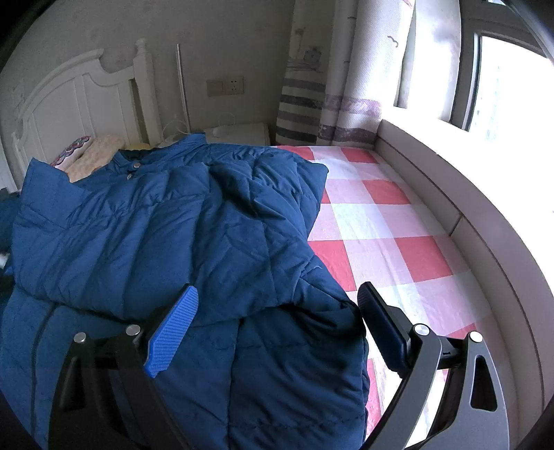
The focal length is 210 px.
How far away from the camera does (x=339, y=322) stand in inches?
4.14

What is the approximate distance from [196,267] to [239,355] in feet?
0.203

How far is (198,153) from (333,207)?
203mm

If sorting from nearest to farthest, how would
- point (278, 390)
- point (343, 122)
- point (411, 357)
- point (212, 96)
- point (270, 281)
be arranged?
point (411, 357), point (278, 390), point (270, 281), point (343, 122), point (212, 96)

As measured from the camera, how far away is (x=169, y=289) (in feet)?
0.388

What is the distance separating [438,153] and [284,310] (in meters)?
0.267

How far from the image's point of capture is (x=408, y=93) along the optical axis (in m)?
0.426

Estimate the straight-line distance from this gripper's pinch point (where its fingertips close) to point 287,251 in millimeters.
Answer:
23

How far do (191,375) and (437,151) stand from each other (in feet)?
1.135

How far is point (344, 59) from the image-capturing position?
0.843 ft

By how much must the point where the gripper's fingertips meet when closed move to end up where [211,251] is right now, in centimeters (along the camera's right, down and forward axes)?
(-4.6, -2.1, 0.8)

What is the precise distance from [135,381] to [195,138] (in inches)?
13.38

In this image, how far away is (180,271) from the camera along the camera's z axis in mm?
128

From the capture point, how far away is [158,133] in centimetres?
85.1

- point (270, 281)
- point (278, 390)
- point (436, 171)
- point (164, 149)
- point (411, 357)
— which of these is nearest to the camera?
point (411, 357)

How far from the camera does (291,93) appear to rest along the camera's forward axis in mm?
605

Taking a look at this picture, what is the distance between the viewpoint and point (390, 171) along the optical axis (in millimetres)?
302

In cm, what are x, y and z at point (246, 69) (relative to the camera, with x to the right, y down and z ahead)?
(-14.0, -69.7, 74.3)

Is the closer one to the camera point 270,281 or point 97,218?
point 270,281

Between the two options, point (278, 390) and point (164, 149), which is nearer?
point (278, 390)

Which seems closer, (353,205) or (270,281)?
(270,281)

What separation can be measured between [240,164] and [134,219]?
123 millimetres

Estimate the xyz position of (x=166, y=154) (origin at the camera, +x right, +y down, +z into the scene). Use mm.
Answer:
(-167, -110, 274)

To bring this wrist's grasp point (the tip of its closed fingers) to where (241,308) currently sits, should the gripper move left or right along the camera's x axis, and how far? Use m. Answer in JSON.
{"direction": "left", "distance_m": 0.022}

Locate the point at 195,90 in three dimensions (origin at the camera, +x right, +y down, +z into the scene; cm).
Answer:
(-37.9, -62.6, 77.1)

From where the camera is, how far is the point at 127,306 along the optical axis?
0.108m

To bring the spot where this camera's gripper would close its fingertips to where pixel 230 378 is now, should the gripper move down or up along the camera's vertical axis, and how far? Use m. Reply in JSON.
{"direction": "down", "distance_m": 0.043}
